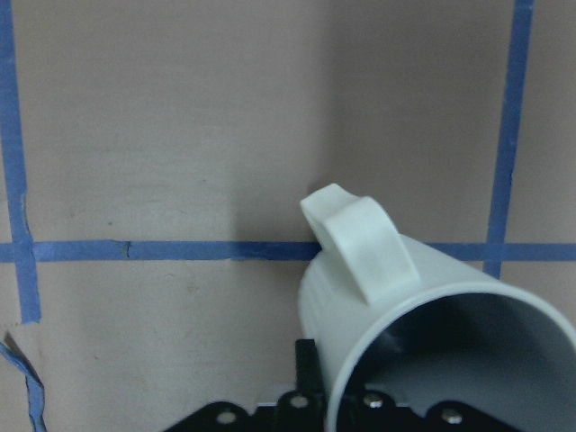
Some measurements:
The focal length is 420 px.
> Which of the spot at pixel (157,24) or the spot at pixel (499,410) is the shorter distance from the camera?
spot at pixel (499,410)
